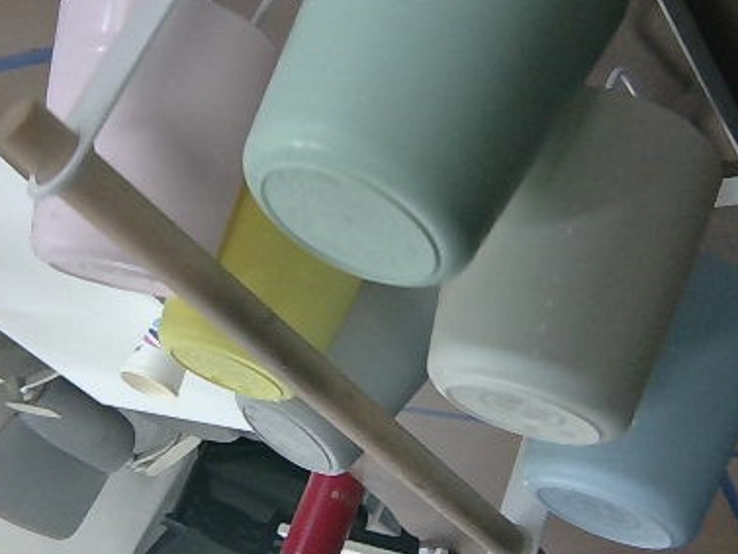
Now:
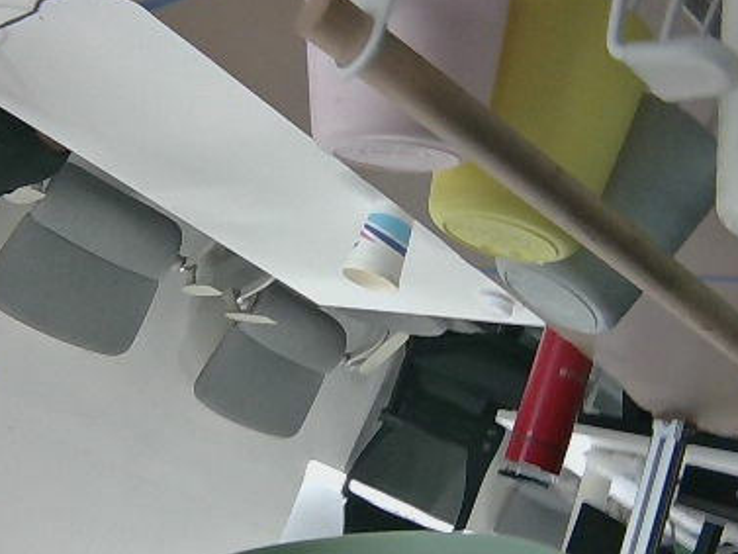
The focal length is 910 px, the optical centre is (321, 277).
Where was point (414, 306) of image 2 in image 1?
[195, 415]
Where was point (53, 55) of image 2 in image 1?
out of view
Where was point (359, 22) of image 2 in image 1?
[60, 142]
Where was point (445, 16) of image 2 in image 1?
[181, 145]
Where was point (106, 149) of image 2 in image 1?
out of view
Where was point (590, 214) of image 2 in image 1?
[304, 365]
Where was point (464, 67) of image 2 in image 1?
[199, 199]
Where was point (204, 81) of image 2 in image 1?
out of view
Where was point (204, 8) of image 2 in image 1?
out of view
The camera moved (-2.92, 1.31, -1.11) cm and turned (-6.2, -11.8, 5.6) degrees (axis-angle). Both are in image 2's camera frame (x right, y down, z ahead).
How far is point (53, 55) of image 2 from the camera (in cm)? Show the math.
Match in image 1: out of view, so can't triangulate
Estimated depth ≈ 102.7 cm
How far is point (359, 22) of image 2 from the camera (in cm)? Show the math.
Match in image 1: (60, 142)
Lens distortion: small
Corrected for the turn = (60, 142) rotated by (6.2, 11.8, -5.6) degrees = (234, 63)
Disparity in x = 234 - 359 = -125 px
Pixels from centre = 234 - 321 = -87 px
Depth = (focal length * move right - pixels from centre * move ahead) / disparity = (910 * (-2.92) - (-87) * (-1.11)) / (-125) = (-2657.2 - 96.57) / (-125) = -2753.77 / (-125) = 22.0 cm
